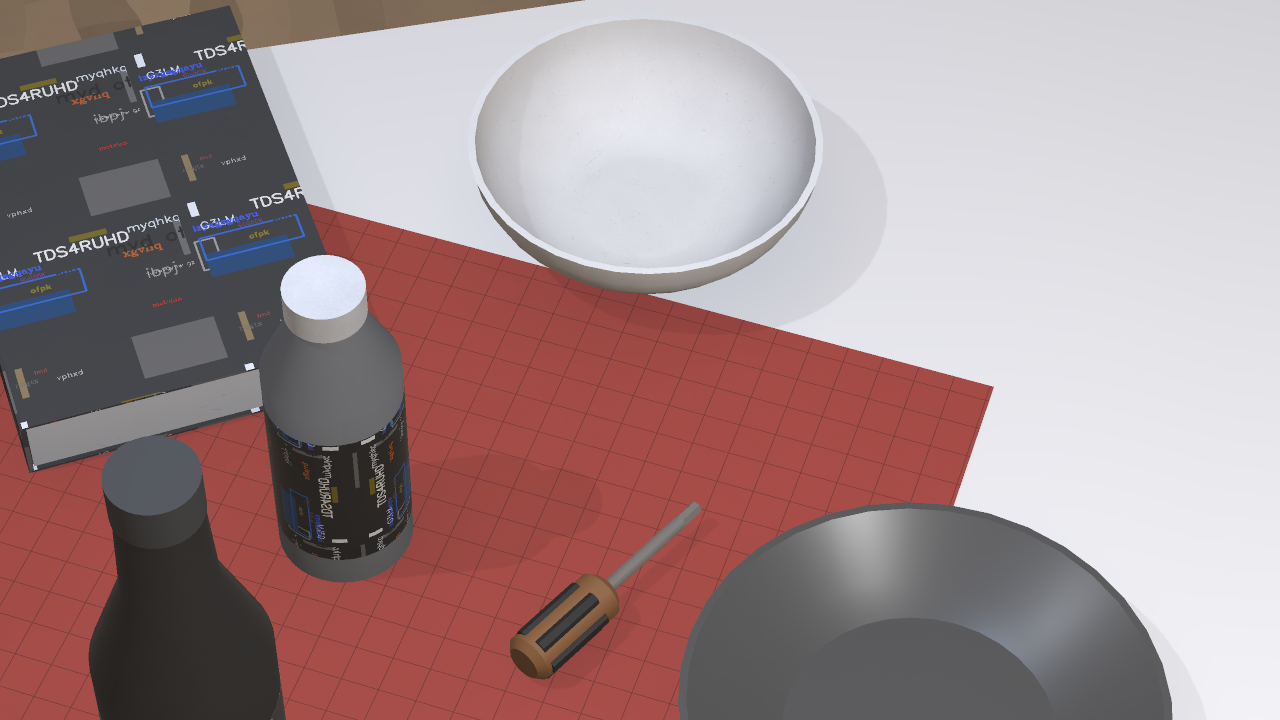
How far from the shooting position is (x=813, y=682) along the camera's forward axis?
3.794 feet

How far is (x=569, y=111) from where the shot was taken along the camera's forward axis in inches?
52.14

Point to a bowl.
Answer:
(645, 152)

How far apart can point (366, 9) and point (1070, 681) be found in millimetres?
1222

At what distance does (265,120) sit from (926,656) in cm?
36.5

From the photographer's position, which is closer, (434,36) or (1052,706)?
(1052,706)

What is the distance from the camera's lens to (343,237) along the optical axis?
4.257 feet

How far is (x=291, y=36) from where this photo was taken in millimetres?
2241

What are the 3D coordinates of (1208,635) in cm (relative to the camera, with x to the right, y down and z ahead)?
(21.6, 10.5, 117.8)

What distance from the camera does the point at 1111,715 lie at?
44.81 inches

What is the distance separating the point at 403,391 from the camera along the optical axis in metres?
1.135

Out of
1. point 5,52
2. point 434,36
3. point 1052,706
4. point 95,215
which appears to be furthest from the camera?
point 5,52

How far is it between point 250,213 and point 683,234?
180 mm

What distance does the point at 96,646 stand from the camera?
3.245 feet

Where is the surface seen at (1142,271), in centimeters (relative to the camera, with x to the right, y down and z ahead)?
(21.0, -3.7, 129.4)

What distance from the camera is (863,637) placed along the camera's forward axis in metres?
1.170

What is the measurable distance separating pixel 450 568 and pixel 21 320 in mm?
201

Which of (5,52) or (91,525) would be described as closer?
(91,525)
